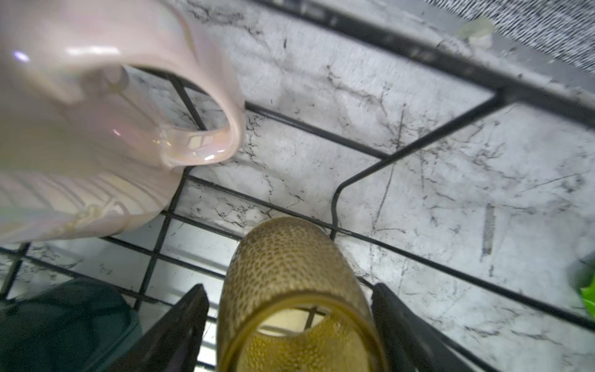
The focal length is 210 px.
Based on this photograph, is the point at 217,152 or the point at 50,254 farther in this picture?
the point at 50,254

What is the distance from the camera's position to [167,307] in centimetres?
15.0

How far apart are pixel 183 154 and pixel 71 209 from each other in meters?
0.046

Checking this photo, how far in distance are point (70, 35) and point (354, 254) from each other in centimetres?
17.6

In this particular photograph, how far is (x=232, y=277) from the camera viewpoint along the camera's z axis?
0.299 ft

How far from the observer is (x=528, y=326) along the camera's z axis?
0.170m

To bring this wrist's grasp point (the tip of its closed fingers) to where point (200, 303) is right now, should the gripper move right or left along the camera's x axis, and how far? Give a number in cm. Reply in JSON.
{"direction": "left", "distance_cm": 3.9}

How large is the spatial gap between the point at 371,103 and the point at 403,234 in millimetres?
104

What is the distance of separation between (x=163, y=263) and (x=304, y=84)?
169 mm

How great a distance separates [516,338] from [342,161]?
0.638 ft

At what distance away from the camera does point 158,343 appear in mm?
64

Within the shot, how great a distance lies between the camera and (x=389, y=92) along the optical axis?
17.8 cm

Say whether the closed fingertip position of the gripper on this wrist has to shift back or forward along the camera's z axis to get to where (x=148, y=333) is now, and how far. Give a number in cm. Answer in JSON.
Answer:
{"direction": "back", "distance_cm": 2.8}

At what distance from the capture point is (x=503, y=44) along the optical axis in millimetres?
198

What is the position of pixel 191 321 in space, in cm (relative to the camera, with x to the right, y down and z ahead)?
(-3.8, 5.1, 8.1)

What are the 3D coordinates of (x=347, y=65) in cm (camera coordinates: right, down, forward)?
(4.9, -9.1, 17.7)

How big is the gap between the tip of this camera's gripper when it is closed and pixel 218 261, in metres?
0.081

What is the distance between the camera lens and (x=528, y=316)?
17.1cm

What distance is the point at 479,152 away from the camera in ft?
0.591

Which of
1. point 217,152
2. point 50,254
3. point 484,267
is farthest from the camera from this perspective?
point 484,267

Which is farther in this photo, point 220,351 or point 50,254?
point 50,254

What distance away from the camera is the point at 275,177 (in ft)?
0.534

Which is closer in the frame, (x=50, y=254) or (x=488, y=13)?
(x=50, y=254)

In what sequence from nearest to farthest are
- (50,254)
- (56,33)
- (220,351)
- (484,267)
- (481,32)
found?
(56,33), (220,351), (50,254), (484,267), (481,32)

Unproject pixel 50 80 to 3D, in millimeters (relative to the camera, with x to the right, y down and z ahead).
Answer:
(-60, -23, 52)

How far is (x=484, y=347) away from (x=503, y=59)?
23.7cm

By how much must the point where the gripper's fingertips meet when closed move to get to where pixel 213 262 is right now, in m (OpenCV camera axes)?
(-0.057, 0.006, 0.060)
